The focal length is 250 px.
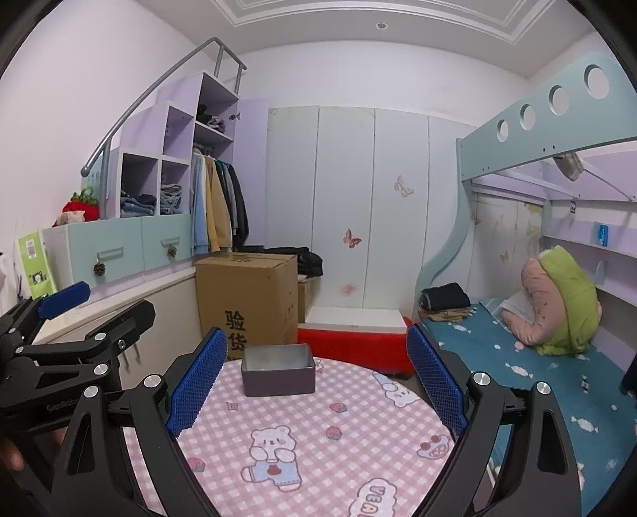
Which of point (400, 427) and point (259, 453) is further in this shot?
point (400, 427)

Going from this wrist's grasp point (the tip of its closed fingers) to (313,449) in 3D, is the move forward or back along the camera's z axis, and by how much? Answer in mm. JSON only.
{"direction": "forward", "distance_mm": 179}

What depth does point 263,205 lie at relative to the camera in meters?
1.672

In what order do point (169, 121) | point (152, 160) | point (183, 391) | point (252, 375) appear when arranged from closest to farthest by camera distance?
point (183, 391)
point (252, 375)
point (152, 160)
point (169, 121)

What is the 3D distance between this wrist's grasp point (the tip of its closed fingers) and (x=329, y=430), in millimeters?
331

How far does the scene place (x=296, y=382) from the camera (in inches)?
17.28

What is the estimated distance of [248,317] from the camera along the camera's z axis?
3.608 feet

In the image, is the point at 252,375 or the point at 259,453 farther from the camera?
the point at 252,375

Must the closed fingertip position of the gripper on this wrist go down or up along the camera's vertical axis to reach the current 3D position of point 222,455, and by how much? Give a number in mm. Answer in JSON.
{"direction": "down", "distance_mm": 258}

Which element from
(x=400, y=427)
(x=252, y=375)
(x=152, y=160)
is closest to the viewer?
(x=400, y=427)

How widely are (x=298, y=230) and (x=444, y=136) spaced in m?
1.296

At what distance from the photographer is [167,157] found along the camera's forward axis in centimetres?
96.2

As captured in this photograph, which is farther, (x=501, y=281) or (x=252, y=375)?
(x=501, y=281)

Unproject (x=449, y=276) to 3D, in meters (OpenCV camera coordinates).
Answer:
(0.984, 0.087, 1.604)

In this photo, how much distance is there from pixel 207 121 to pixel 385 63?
1404 millimetres

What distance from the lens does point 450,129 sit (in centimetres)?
140.5

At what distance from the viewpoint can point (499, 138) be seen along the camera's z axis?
86.4 centimetres

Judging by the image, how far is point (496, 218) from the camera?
4.772 ft

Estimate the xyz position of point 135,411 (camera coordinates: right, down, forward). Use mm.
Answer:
(-58, 47, 53)

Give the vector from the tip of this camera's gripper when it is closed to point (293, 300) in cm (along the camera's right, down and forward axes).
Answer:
(-11.0, 15.4, 116.8)

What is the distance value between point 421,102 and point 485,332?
5.411ft

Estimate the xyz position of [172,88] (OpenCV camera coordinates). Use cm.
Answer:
(-90.4, -112.9, 107.6)

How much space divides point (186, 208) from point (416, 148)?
60.36 inches

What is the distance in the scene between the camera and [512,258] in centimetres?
147.5

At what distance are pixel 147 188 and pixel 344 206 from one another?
1233mm

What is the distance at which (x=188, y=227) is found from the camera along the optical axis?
3.907ft

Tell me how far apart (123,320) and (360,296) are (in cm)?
172.4
